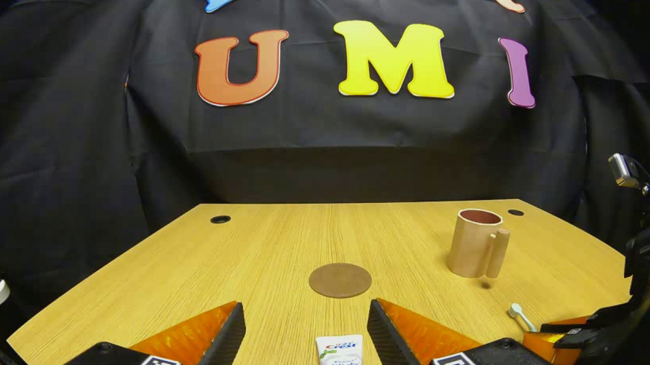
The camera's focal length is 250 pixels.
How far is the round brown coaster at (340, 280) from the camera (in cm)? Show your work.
Actual size ≈ 8.9 cm
Edge pixels: (308, 280), (372, 280)
Apparent size = 372 − 308 = 64 px
Depth = focal length × actual size ÷ apparent size = 250 × 8.9 ÷ 64 = 34.8 cm
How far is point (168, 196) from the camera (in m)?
0.695
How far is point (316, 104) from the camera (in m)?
0.646
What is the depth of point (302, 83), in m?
0.631
